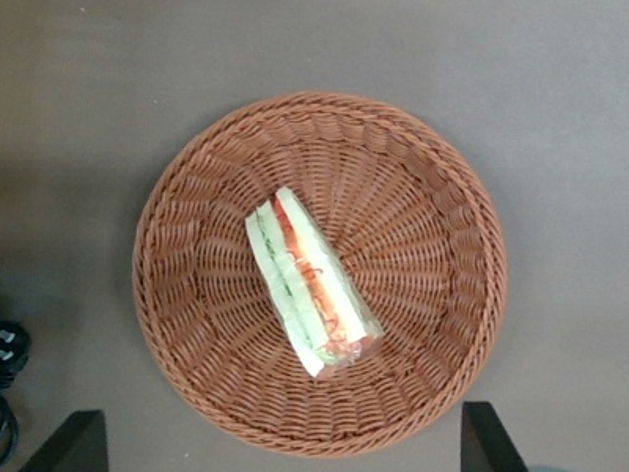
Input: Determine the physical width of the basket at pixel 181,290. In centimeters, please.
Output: About 29.5 centimeters.
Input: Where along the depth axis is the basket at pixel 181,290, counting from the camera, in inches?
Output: Close to 20.3 inches.
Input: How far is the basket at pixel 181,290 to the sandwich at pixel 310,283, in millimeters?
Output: That's roughly 140 millimeters.
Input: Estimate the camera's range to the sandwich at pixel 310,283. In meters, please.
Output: It's roughly 0.439 meters from the lens.
